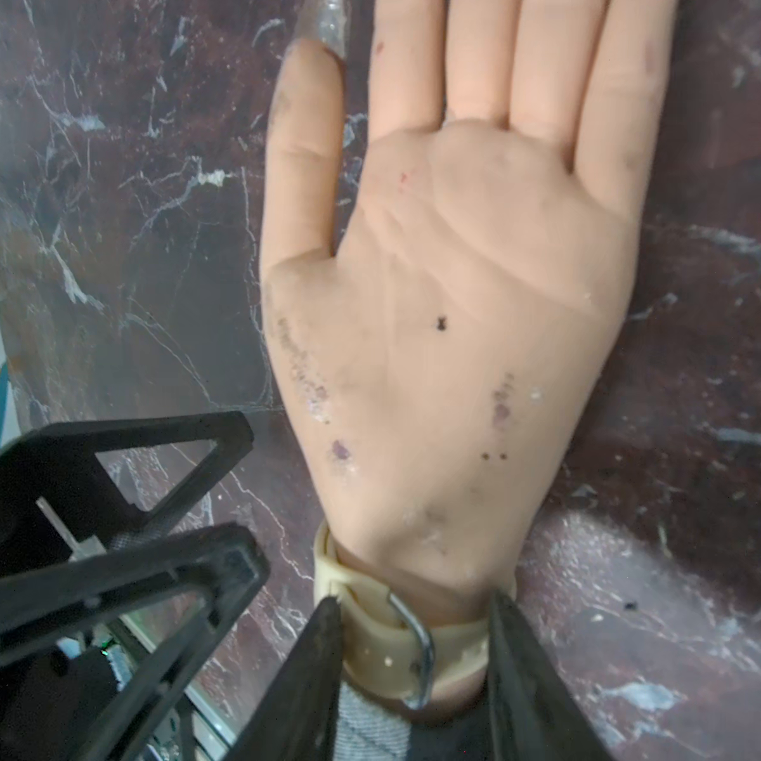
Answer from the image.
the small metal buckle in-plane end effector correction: Right: 0.002 m, then down: 0.001 m.
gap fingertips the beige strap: 0.010 m.
